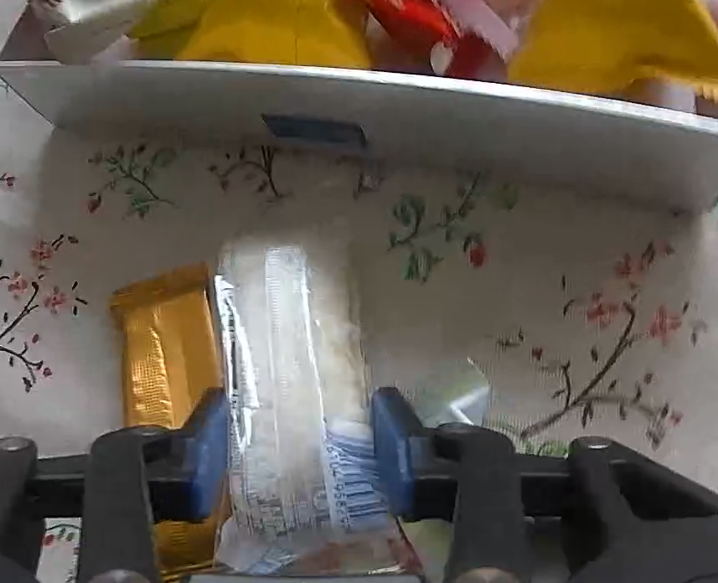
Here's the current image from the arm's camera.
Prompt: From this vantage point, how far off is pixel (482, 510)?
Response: The depth is 7.6 centimeters.

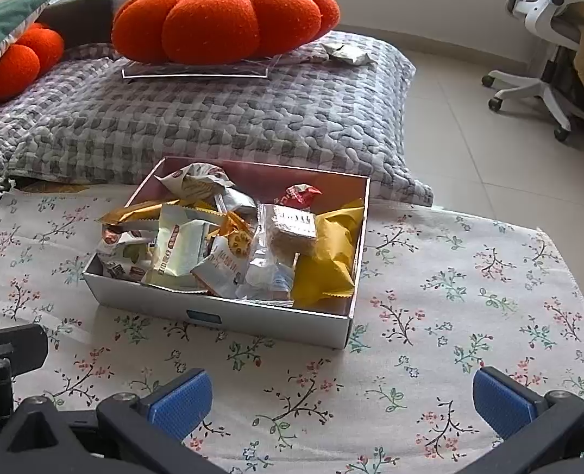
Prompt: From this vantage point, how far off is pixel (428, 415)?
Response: The depth is 29.6 centimeters.

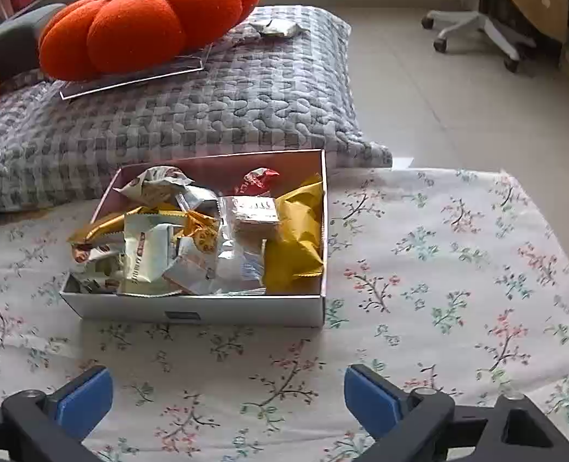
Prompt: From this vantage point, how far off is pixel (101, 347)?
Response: The depth is 35.6 centimeters.

